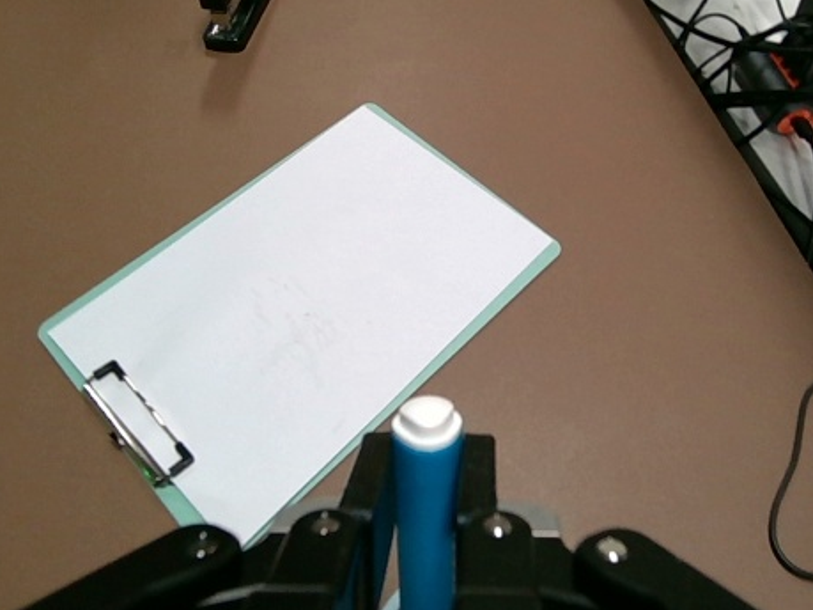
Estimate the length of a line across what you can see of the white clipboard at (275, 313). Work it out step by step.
Physical size ≈ 30.9 cm
Edge pixels: (127, 453), (443, 156)
Size in the image = √((443 − 127)² + (453 − 156)²) = 434 px
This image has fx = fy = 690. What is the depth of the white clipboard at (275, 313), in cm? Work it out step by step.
Depth = focal length × physical size ÷ size in the image = 690 × 30.9 ÷ 434 = 49.1 cm
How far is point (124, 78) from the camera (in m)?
0.616
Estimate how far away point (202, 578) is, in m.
0.104
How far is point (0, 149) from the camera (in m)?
0.565
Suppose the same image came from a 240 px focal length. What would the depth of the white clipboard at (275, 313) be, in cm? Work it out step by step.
Depth = focal length × physical size ÷ size in the image = 240 × 30.9 ÷ 434 = 17.1 cm
